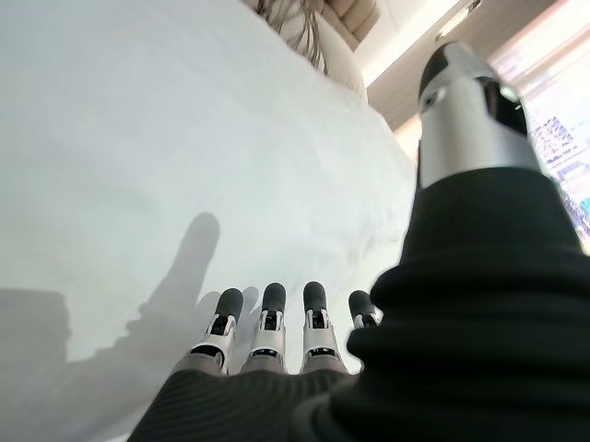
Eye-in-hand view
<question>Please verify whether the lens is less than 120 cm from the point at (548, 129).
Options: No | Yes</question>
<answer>No</answer>
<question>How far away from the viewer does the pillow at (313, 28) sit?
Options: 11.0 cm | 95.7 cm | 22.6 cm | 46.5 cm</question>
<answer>95.7 cm</answer>
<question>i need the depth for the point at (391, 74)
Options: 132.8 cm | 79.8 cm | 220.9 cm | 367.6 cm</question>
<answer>220.9 cm</answer>
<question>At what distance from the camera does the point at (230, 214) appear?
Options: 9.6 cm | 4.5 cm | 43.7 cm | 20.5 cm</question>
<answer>20.5 cm</answer>
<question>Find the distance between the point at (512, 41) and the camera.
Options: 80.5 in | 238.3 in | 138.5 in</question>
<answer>80.5 in</answer>
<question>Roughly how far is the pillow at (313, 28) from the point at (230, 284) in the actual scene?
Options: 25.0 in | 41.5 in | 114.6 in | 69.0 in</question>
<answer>41.5 in</answer>
